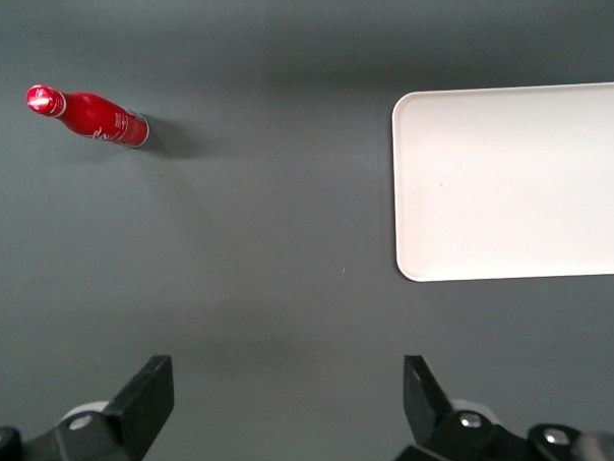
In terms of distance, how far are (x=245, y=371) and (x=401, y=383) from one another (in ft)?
0.756

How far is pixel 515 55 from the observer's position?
0.537 metres

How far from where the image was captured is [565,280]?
55.9 centimetres

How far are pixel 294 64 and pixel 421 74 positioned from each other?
0.178 m

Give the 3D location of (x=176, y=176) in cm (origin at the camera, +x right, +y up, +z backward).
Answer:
(-18.8, 7.8, -56.4)

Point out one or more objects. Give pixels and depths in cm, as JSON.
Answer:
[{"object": "coke bottle", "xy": [98, 118], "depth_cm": 45.1}]

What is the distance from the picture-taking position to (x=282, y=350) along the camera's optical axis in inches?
22.74

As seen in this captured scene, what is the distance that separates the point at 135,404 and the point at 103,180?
53.1 centimetres

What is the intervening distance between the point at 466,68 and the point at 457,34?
0.049 metres

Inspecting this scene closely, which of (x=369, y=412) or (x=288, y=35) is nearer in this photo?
(x=288, y=35)

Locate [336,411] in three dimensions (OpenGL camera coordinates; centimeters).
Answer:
(4.5, -27.0, -58.3)

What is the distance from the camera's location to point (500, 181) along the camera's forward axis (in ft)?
1.803

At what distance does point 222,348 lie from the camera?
580mm

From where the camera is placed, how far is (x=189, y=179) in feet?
1.849

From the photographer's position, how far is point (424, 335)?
0.570m

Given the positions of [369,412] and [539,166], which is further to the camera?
[369,412]

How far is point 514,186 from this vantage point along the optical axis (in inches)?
21.63
